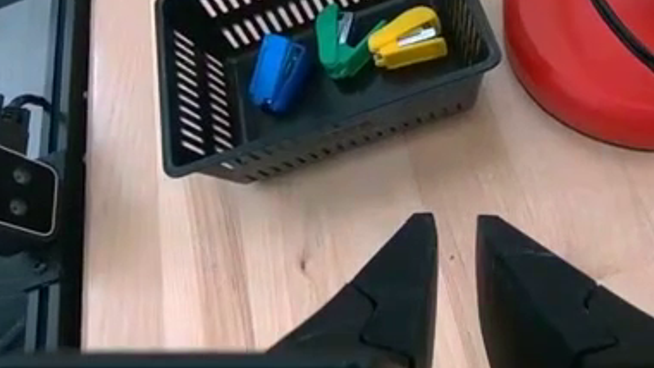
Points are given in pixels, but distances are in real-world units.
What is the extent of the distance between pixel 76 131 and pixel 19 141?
0.038 m

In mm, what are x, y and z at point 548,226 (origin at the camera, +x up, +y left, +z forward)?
(-19, -100, 242)

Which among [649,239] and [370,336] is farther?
[649,239]

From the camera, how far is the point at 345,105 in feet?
0.985

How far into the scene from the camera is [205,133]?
28.2cm

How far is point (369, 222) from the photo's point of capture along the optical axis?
27.5 centimetres

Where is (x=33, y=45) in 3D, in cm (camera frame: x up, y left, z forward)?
(37.8, 78.3, 160.6)

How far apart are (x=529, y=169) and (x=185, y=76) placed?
17.4 centimetres

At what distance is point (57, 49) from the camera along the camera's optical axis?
0.400 meters

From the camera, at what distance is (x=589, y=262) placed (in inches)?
9.07

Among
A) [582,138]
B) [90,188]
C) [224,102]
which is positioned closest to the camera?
[582,138]

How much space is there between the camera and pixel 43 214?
32.1 cm

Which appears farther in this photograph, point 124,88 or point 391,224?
point 124,88

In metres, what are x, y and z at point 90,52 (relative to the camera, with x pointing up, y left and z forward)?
(0.089, 0.157, 0.394)

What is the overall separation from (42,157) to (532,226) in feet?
0.954

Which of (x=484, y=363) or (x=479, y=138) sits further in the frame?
(x=479, y=138)

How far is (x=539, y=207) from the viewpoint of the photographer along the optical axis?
0.246 metres

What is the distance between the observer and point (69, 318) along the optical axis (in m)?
0.317

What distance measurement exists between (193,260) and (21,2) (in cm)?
169.2

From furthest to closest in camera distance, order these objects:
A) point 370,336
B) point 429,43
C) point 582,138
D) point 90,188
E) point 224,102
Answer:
point 90,188, point 224,102, point 429,43, point 582,138, point 370,336

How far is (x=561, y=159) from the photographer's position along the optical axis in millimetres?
250

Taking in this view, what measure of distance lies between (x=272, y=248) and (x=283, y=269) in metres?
0.012

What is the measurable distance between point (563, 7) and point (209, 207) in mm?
208
